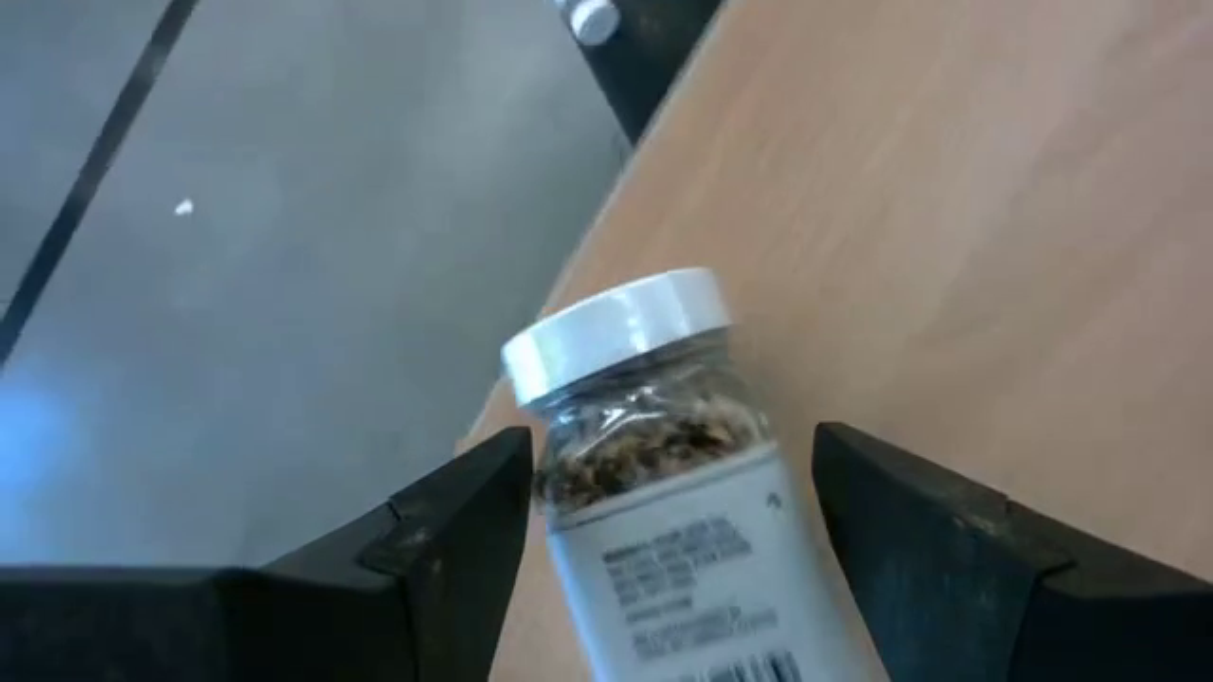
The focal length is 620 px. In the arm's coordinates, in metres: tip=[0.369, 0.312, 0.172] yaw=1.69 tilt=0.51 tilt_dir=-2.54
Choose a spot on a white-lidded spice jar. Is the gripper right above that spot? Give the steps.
White-lidded spice jar: pixel (652, 465)
Going straight down, the gripper lands at: (667, 453)
Offset right in the picture ~ 0.003 m
Offset up in the picture ~ 0.001 m
Picture right, in the arm's axes = (cos(yaw), sin(yaw)) = (cos(1.69), sin(1.69)) = (-0.119, 0.993)
Picture up, in the arm's axes = (-sin(yaw), cos(yaw)) = (-0.993, -0.119)
Move = offset right * picture right + offset up * picture up = 0.003 * (-0.119, 0.993) + 0.001 * (-0.993, -0.119) = (-0.001, 0.003) m
Goal = tip + move = (0.369, 0.312) + (-0.001, 0.003) = (0.368, 0.315) m
Distance to move = sqrt((-0.001)**2 + 0.003**2) = 0.003 m
Lined up (within 0.02 m)? 0.003 < 0.02, so yes
